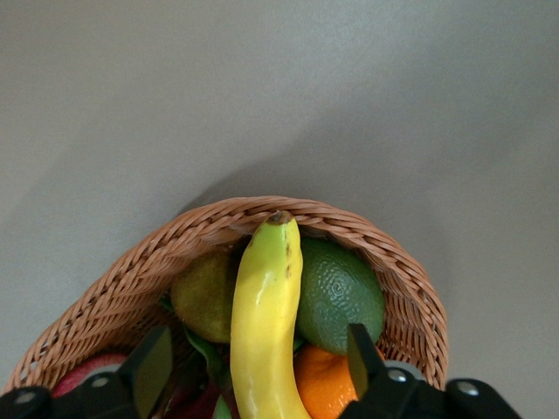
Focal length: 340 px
**From the camera, how far is the point at (x=129, y=375)?**
Approx. 11.5 centimetres

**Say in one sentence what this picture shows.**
It shows a wicker basket of colourful fruit, with a banana on top, on a plain grey surface.

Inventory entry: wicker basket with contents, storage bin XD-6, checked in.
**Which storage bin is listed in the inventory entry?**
The listed storage bin is XD-6.

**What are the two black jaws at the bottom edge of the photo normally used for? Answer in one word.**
Gripping

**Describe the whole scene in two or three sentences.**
A woven basket holding a banana and other fruit sits on a plain grey surface. Around the banana are a dark green fruit, a brownish-green one, an orange one and something red. Two black jaws reach in from the bottom edge, and the basket casts a soft shadow behind it.

